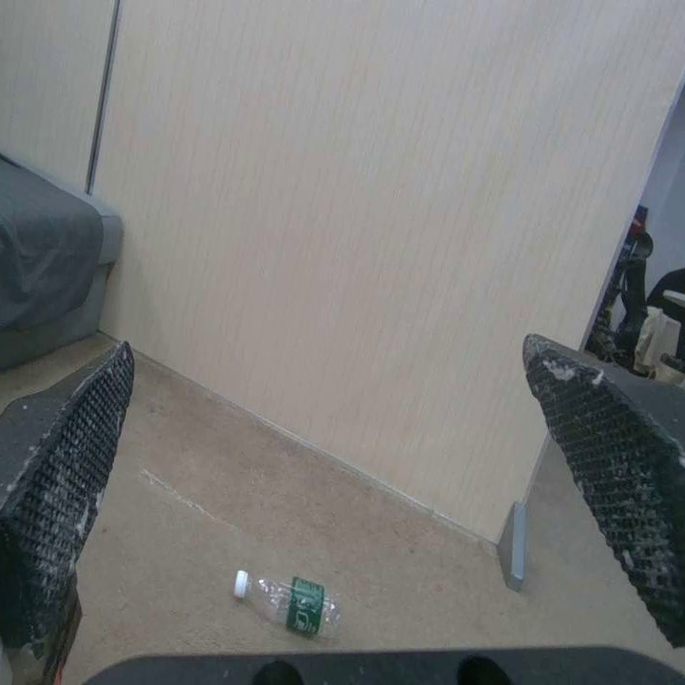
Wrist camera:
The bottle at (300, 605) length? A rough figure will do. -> About 19 cm.
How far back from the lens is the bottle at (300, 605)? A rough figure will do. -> About 76 cm.
